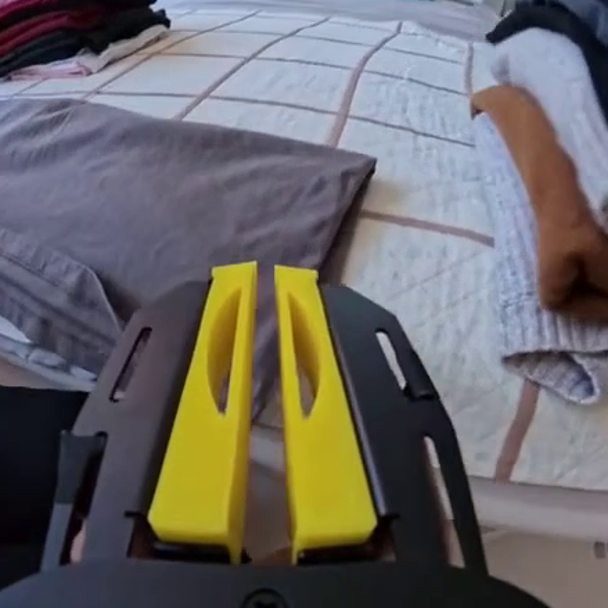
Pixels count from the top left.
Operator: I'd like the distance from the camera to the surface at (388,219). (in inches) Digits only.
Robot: 11.6
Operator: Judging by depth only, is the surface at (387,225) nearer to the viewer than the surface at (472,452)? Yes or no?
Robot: No
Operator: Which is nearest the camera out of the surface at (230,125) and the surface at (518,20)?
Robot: surface at (518,20)
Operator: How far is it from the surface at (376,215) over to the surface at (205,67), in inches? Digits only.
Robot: 16.4
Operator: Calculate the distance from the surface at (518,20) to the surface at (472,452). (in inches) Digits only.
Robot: 14.0
